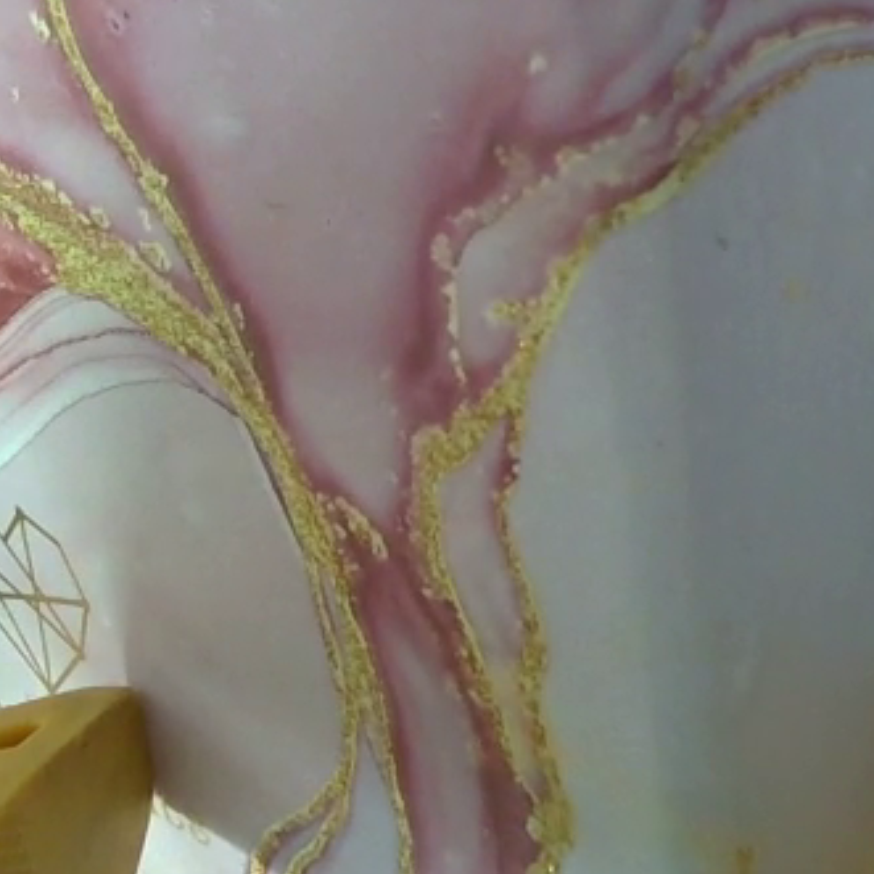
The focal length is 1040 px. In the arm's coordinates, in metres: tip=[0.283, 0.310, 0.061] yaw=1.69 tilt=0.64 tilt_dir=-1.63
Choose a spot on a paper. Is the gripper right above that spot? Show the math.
Paper: at (711, 447)
Spot straight below the gripper: (526, 735)
Error right in the picture ≈ 0.024 m
Error up in the picture ≈ 0.041 m
Picture right, in the arm's axes = (cos(yaw), sin(yaw)) = (cos(1.69), sin(1.69)) = (-0.119, 0.993)
Picture up, in the arm's axes = (-sin(yaw), cos(yaw)) = (-0.993, -0.119)
Move = error right × picture right + error up × picture up = 0.024 × (-0.119, 0.993) + 0.041 × (-0.993, -0.119) = (-0.044, 0.019) m
Goal = tip + move = (0.283, 0.310) + (-0.044, 0.019) = (0.239, 0.329) m
Distance to move = √((-0.044)² + 0.019²) = 0.048 m
Lined up (within 0.02 m)? 0.048 ≥ 0.02, so no
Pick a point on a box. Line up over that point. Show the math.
Box: at (476, 262)
Spot straight below the gripper: (526, 735)
Error right in the picture ≈ 0.014 m (measured parallel to the ground, though from here the point appears left of the landing spot)
Error up in the picture ≈ 0.051 m
Picture right, in the arm's axes = (cos(yaw), sin(yaw)) = (cos(1.69), sin(1.69)) = (-0.119, 0.993)
Picture up, in the arm's axes = (-sin(yaw), cos(yaw)) = (-0.993, -0.119)
Move = error right × picture right + error up × picture up = 0.014 × (-0.119, 0.993) + 0.051 × (-0.993, -0.119) = (-0.052, 0.008) m
Goal = tip + move = (0.283, 0.310) + (-0.052, 0.008) = (0.231, 0.318) m
Distance to move = √((-0.052)² + 0.008²) = 0.053 m
Lined up to begin with (within 0.02 m)? 0.053 ≥ 0.02, so no
